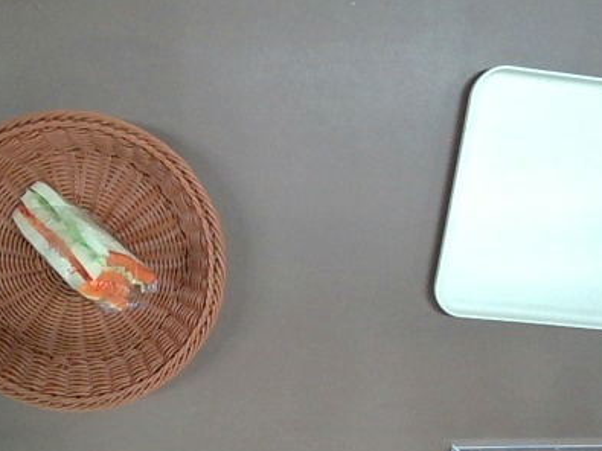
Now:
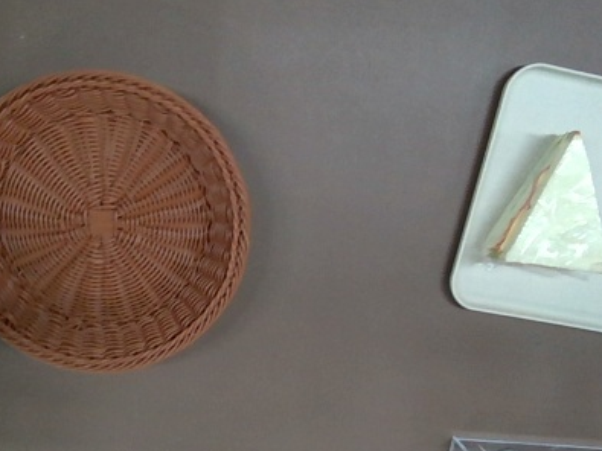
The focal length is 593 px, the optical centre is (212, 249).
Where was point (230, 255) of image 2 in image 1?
[208, 282]
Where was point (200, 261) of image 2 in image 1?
[179, 290]
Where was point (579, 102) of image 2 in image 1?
[548, 101]
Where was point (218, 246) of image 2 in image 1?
[196, 273]
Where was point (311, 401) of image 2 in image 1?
[305, 421]
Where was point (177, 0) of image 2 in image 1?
[135, 33]
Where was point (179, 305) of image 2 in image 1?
[162, 336]
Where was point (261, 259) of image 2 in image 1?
[242, 283]
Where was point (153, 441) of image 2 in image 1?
out of view
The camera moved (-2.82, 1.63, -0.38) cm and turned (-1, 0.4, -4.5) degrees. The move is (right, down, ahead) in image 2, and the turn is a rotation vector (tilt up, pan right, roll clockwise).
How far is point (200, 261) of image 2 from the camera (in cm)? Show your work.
In image 1: (179, 290)
Lens distortion: small
Corrected for the turn = (179, 290) rotated by (1, -0.4, 4.5) degrees = (172, 277)
Disparity in x = 172 - 200 = -28 px
Pixels from centre = 172 - 212 = -40 px
Depth = (focal length * move right - pixels from centre * move ahead) / disparity = (593 * (-2.82) - (-40) * (-0.38)) / (-28) = (-1672.26 - 15.2) / (-28) = -1687.46 / (-28) = 60.3 cm
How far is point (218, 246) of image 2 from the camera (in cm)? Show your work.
In image 1: (196, 273)
Lens distortion: small
Corrected for the turn = (196, 273) rotated by (1, -0.4, 4.5) degrees = (190, 261)
Disparity in x = 190 - 218 = -28 px
Pixels from centre = 190 - 212 = -22 px
Depth = (focal length * move right - pixels from centre * move ahead) / disparity = (593 * (-2.82) - (-22) * (-0.38)) / (-28) = (-1672.26 - 8.36) / (-28) = -1680.62 / (-28) = 60.0 cm
